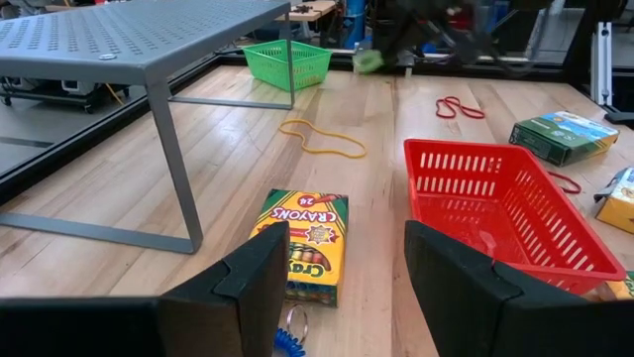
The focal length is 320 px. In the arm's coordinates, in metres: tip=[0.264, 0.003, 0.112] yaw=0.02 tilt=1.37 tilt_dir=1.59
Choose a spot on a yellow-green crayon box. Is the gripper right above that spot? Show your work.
Yellow-green crayon box: pixel (309, 238)
Spot straight below the gripper: below the picture
Gap right in the picture ~ -0.020 m
Gap up in the picture ~ 0.104 m
Picture right, in the arm's axes = (cos(yaw), sin(yaw)) = (cos(0.02), sin(0.02)) = (1.000, 0.020)
Picture up, in the arm's axes = (-sin(yaw), cos(yaw)) = (-0.020, 1.000)
Move = gap right * picture right + gap up * picture up = -0.020 * (1.000, 0.020) + 0.104 * (-0.020, 1.000) = (-0.022, 0.104) m
Goal = tip + move = (0.264, 0.003) + (-0.022, 0.104) = (0.242, 0.107) m
Length of the move = sqrt((-0.022)**2 + 0.104**2) = 0.106 m
Lined up (within 0.02 m)? 0.106 >= 0.02, so no
